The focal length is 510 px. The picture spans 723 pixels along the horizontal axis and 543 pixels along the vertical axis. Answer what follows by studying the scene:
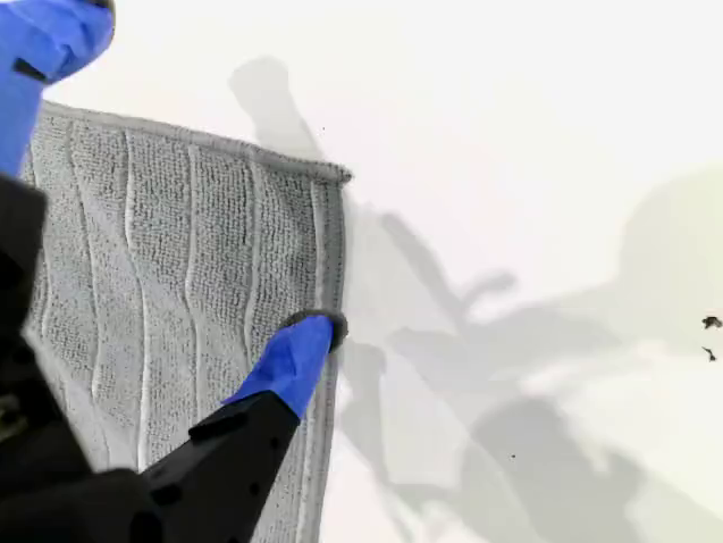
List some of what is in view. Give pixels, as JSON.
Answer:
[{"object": "towel", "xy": [145, 259]}]

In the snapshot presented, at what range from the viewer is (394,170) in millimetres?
142

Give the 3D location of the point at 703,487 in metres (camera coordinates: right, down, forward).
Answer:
(0.096, 0.061, 0.143)

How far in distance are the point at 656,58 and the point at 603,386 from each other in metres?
0.09

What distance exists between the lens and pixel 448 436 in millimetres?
170

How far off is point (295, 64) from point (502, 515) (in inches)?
6.09

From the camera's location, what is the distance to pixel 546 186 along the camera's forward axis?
129 millimetres

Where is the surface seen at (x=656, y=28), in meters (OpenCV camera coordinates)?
(0.062, -0.051, 0.108)

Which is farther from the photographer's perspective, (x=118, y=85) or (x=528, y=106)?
(x=118, y=85)

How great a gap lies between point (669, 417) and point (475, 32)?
11.3 cm

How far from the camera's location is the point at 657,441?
0.14 m

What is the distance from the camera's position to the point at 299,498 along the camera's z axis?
7.73 inches

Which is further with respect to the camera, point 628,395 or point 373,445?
point 373,445

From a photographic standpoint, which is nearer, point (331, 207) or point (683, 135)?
point (683, 135)

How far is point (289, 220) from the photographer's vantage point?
0.507ft

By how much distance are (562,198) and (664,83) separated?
33mm

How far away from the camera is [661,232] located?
4.90 inches

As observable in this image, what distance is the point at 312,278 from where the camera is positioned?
159 mm
